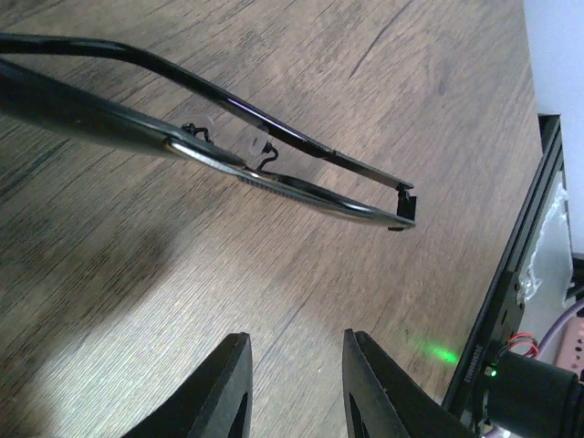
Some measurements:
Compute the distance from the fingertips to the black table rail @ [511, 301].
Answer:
31.7 centimeters.
